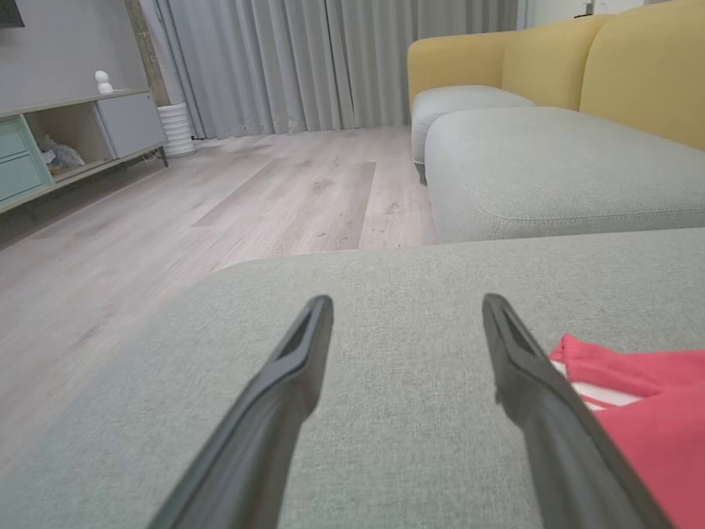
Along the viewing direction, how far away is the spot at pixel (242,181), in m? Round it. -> Around 2.25 m.
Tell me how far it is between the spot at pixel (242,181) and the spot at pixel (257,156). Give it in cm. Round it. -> roughly 64 cm
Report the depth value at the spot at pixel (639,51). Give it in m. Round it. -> The camera is 0.99 m from the spot at pixel (639,51).
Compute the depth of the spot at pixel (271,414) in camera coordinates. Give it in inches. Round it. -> The depth is 3 in.
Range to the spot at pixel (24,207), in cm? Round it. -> About 215 cm from the camera.
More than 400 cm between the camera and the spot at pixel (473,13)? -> No.
